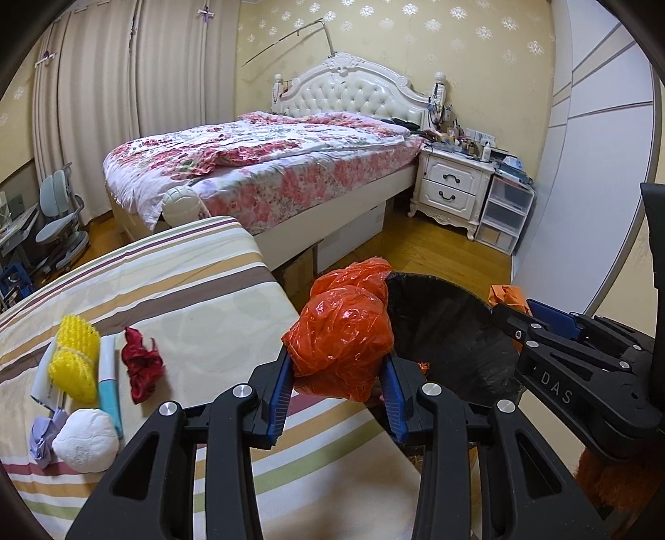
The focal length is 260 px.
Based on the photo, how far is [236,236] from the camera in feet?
1.047

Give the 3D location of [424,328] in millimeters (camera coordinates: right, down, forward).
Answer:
(146, 81, 397)

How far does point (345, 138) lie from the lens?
1.055 meters

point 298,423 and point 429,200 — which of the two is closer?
point 298,423

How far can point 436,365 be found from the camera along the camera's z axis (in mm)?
363

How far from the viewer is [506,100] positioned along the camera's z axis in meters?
1.250

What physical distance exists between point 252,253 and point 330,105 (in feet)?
7.809

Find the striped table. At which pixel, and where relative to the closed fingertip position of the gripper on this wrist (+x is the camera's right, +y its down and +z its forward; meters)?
[199, 303], offset (-0.130, -0.012, 0.087)

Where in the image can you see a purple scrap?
[43, 435]

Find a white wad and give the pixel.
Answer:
(84, 440)

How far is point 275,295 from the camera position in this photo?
0.236 metres

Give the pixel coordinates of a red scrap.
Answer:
[141, 366]

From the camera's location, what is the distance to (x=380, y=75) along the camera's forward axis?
1.640 meters

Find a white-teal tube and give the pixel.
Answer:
(108, 386)

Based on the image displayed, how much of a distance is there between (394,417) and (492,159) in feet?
6.435

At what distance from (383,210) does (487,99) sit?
4.337ft

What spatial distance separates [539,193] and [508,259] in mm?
532

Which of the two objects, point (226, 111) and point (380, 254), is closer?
point (380, 254)

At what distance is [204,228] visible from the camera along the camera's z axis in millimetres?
333

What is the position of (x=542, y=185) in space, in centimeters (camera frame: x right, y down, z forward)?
(135.7, -61.8, 117.5)

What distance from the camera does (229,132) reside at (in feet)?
3.647

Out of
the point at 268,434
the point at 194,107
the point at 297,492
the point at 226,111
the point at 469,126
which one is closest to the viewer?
the point at 268,434

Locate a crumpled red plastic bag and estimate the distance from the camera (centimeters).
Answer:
[341,332], 9.4 centimeters
